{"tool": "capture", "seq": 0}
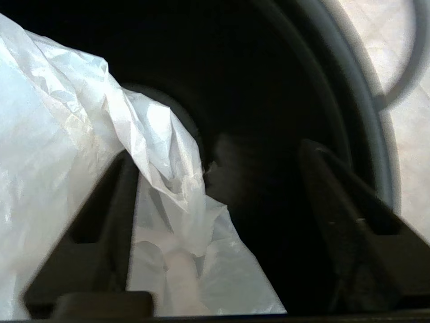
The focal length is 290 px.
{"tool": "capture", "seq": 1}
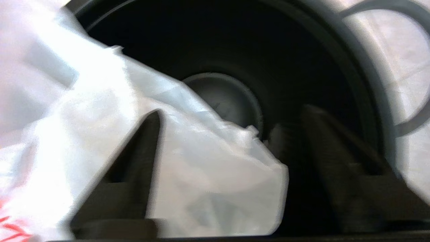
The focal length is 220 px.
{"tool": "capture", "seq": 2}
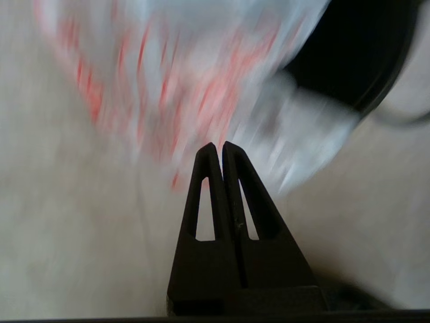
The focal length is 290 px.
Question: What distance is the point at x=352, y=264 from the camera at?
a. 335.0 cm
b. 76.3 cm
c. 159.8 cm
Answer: b.

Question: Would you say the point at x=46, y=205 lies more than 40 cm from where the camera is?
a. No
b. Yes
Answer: b.

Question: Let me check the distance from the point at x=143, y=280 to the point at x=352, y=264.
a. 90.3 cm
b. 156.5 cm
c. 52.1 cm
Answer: c.

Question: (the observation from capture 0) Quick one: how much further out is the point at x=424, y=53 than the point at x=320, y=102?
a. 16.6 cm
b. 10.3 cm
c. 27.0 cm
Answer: c.

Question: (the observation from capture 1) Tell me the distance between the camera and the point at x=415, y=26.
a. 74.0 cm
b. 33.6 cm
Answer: b.

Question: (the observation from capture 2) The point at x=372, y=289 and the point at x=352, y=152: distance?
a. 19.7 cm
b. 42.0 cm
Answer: b.

